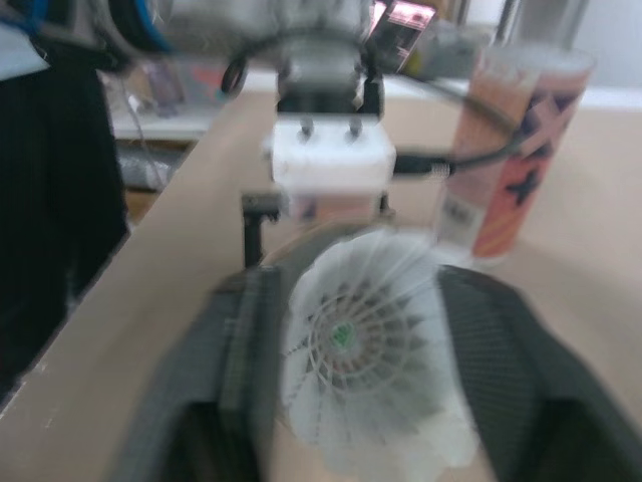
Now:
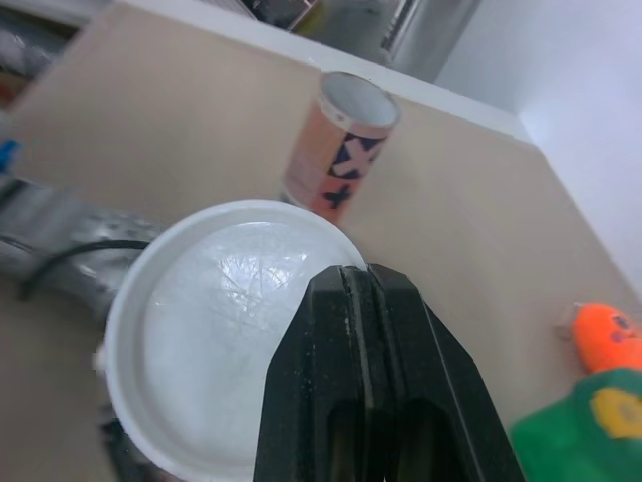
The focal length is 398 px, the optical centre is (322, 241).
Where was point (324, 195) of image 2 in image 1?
[506, 189]
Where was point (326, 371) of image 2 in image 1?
on the gripper
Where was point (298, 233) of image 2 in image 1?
moved
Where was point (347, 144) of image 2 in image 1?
[534, 108]
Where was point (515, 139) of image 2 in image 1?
out of view
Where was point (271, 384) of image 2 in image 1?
on the gripper
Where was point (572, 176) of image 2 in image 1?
out of view
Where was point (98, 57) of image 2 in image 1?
[228, 129]
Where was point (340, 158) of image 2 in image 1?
[527, 127]
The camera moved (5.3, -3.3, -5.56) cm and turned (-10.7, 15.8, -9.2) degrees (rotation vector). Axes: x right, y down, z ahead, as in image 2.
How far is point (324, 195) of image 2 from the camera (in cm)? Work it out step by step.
Match in image 1: (506, 189)
Lens distortion: small
Without the rotation = (506, 189) rotated by (10.7, -15.8, 9.2) degrees = (400, 139)
Parallax in x = 400 - 324 = 76 px
Pixels from centre = 400 - 322 = 78 px
Depth = (focal length * move right - pixels from centre * move ahead) / parallax = (398 * 5.3 - 78 * (-5.56)) / 76 = (2109.4 - (-433.68)) / 76 = 2543.08 / 76 = 33.5 cm
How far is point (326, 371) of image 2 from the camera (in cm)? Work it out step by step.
Match in image 1: it moves with the camera, so can't triangulate
Depth by eye ≈ 6.0 cm
